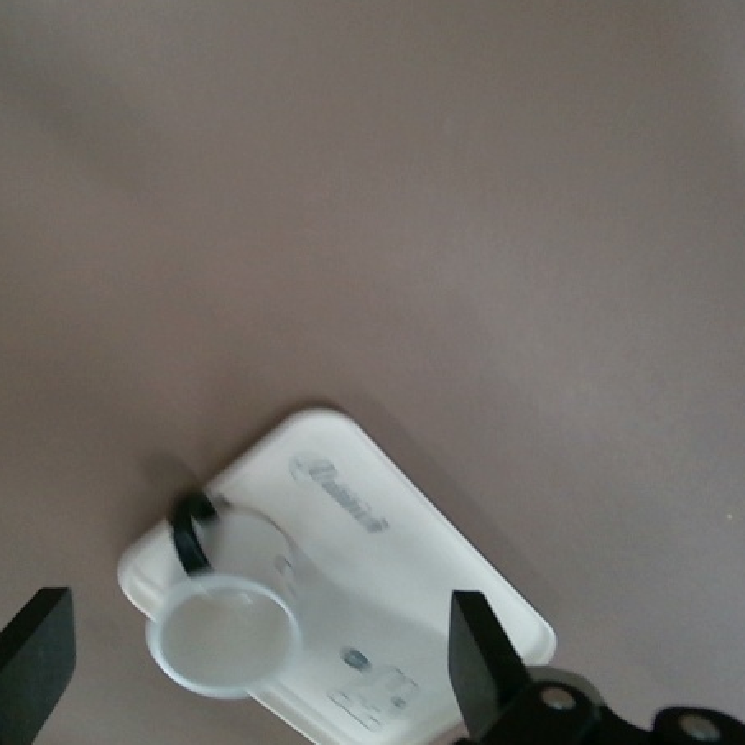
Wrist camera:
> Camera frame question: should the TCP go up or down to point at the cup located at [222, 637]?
Down
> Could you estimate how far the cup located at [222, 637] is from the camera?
44.7 cm
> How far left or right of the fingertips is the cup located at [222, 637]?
Left 4.5 cm
